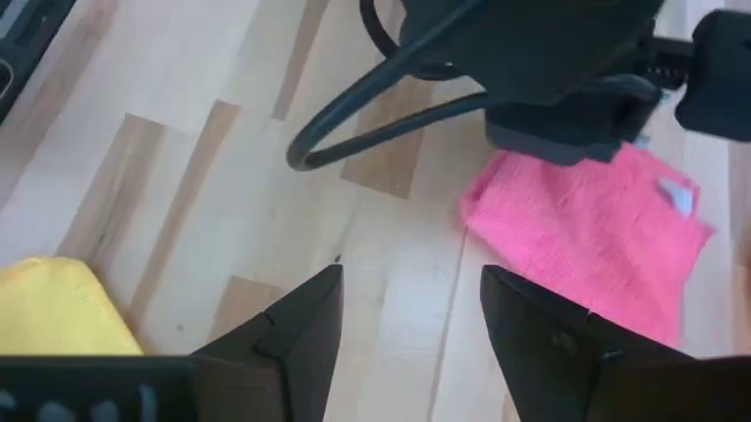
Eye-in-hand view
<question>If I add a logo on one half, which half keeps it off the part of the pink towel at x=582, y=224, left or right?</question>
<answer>left</answer>
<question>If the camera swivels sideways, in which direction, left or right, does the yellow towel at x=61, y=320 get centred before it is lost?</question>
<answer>left</answer>
